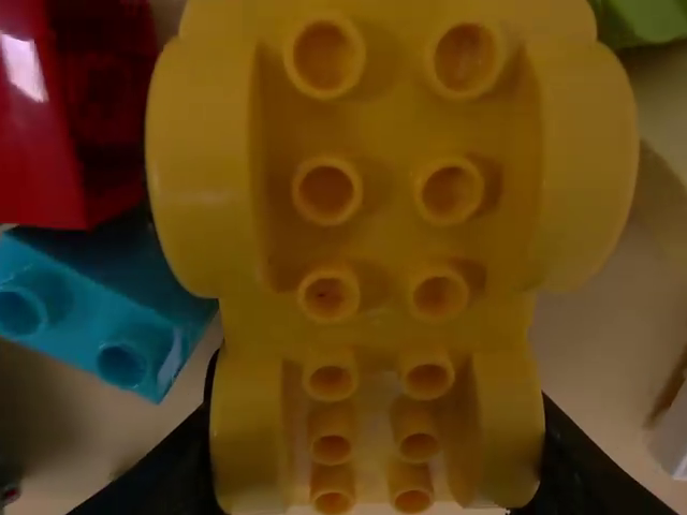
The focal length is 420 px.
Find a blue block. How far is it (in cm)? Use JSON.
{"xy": [93, 299], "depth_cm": 6.5}
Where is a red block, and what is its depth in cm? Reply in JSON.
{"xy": [77, 58], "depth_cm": 5.4}
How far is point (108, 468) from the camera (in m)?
0.116
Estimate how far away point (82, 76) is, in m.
0.055
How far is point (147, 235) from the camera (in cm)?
7.8
